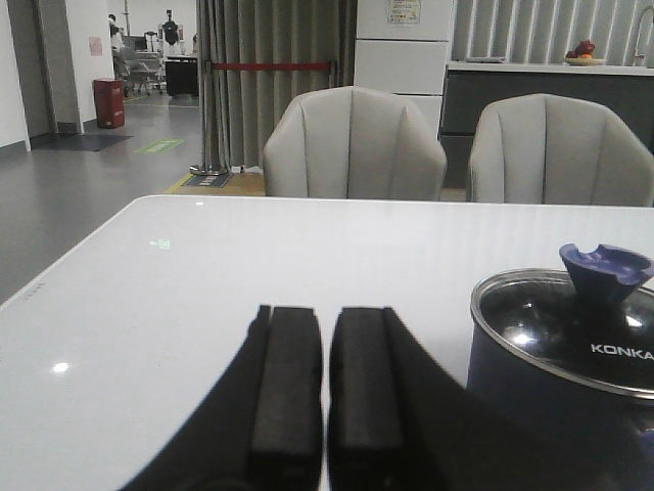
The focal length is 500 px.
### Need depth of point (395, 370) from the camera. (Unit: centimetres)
8.7 cm

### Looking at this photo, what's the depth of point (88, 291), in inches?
22.4 in

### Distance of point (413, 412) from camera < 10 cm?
yes

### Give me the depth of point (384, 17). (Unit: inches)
116.0 in

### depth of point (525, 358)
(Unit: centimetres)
31.5 cm

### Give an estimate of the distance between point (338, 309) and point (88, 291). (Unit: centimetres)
28.3 cm

